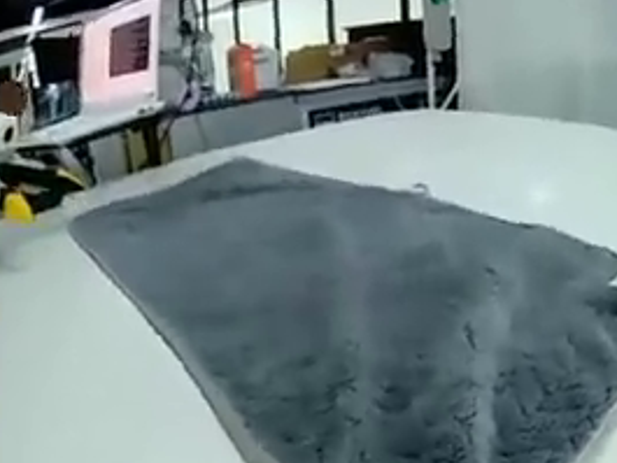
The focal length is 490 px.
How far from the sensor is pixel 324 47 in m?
3.197

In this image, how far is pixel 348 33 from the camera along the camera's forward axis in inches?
165.19

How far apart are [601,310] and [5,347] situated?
1.518ft

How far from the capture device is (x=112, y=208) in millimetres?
677

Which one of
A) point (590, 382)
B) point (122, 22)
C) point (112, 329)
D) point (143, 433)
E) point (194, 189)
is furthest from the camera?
point (122, 22)

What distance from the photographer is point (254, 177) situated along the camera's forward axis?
0.705 m

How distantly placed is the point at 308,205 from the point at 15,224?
57.2cm

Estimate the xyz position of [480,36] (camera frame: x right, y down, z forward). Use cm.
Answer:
(104.1, -126.8, 280.7)

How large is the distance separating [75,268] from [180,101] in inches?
74.02

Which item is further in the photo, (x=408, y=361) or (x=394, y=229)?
(x=394, y=229)

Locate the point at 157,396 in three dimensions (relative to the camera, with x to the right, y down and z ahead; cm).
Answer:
(-9.5, 9.7, 27.6)

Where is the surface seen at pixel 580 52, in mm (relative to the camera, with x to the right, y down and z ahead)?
(1493, -1061, 2344)

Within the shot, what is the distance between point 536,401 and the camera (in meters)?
0.208

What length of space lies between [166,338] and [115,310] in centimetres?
8.9

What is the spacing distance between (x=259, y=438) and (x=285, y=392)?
0.033 metres

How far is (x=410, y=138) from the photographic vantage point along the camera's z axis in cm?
95.2

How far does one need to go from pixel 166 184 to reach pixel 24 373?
1.757ft

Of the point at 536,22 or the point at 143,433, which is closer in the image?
the point at 143,433

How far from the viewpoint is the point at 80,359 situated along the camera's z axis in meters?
0.328

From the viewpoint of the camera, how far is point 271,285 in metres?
0.375

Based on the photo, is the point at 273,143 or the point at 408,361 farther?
the point at 273,143

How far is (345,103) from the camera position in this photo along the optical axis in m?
2.667

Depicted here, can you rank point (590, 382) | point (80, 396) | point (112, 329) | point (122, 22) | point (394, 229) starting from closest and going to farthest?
point (590, 382), point (80, 396), point (112, 329), point (394, 229), point (122, 22)
